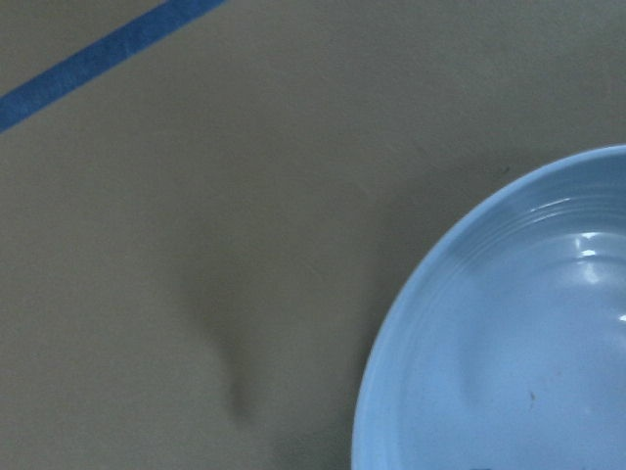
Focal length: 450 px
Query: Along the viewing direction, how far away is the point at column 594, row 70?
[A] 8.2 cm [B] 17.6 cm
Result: [B]
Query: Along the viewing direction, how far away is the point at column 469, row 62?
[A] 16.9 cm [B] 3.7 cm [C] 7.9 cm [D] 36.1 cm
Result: [A]
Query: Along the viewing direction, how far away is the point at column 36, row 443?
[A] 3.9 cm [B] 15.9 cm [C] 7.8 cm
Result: [B]
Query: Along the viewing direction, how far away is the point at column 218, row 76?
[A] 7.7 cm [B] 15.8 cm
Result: [B]
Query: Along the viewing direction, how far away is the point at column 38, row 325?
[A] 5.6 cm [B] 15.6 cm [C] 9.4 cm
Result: [B]
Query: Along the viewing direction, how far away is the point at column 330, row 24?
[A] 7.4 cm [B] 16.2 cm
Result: [B]
